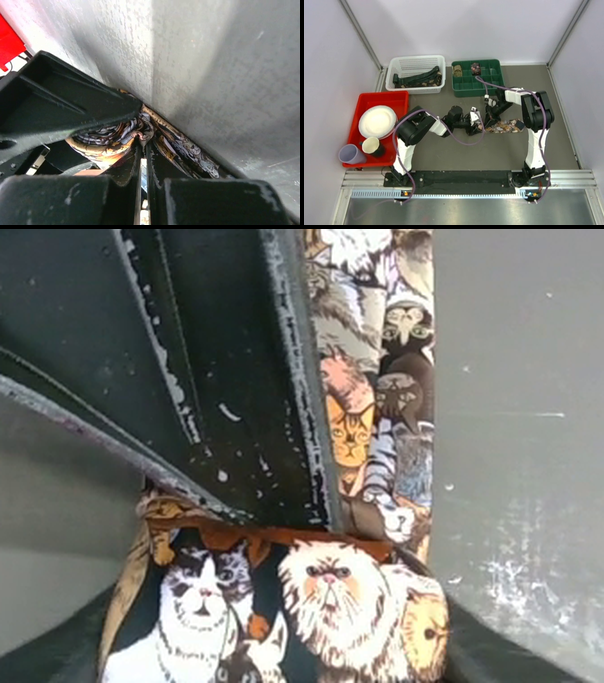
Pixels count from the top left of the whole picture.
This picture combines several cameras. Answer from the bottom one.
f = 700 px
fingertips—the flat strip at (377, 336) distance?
5.6cm
